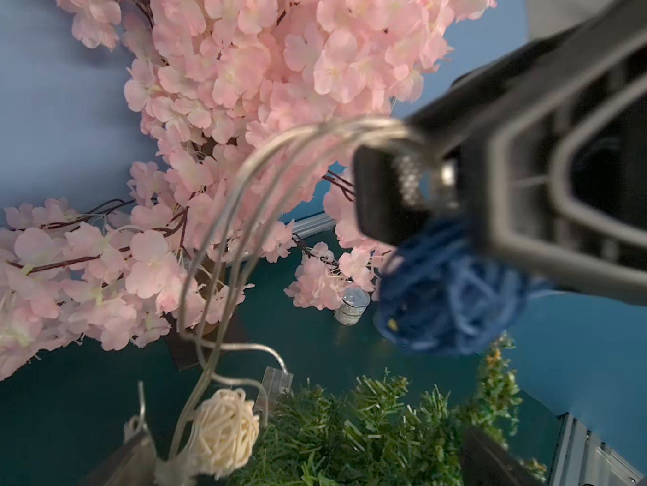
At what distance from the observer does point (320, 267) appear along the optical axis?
347mm

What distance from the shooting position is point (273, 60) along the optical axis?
0.280 meters

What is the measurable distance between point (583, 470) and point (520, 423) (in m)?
0.126

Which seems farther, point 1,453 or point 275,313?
point 275,313

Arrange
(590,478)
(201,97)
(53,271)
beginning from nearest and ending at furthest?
(53,271), (201,97), (590,478)

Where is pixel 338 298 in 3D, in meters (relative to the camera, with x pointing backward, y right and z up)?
(-0.343, 0.015, -0.059)

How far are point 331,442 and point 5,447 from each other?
44.2 centimetres

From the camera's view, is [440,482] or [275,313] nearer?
[440,482]

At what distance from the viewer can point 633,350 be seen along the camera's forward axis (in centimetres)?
62.0

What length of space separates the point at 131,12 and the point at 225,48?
0.116m

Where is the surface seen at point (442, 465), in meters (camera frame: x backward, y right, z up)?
(-0.139, 0.053, -0.094)

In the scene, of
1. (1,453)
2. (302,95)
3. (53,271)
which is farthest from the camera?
(1,453)

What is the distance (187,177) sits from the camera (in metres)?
0.285

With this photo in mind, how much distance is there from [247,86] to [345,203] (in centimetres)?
15.0

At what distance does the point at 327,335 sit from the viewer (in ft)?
2.125

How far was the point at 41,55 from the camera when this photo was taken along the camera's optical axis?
31.1 cm

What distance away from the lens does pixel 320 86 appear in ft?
0.743

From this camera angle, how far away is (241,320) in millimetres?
601

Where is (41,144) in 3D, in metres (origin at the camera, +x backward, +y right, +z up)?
(-0.348, -0.331, 0.108)

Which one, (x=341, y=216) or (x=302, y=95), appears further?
(x=341, y=216)

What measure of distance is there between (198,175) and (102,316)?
139 millimetres

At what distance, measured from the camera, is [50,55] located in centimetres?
31.6

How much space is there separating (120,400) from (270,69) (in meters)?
0.464
